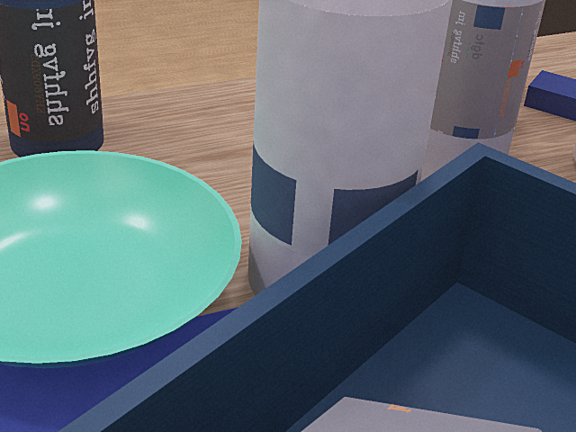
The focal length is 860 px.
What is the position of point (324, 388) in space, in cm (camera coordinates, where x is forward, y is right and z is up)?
(34.8, 1.5, -7.0)

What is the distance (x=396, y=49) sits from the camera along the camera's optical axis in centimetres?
31.6

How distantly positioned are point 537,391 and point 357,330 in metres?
0.083

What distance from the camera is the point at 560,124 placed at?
22.54 inches

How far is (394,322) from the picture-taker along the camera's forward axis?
14.89 inches

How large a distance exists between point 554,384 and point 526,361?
16mm

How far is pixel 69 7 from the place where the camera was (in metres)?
0.448

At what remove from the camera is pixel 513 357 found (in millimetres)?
378

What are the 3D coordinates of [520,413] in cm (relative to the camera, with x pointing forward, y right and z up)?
(35.1, 9.6, -8.1)

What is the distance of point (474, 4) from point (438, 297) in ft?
0.481

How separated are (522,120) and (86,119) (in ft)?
0.937

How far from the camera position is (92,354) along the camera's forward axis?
12.82 inches

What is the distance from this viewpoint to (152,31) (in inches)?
88.75

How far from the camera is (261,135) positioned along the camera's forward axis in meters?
0.359

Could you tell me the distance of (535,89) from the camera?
0.582 meters

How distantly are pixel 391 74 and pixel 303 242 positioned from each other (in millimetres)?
85

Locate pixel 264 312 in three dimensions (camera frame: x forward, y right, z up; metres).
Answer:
(0.285, -0.008, -0.032)
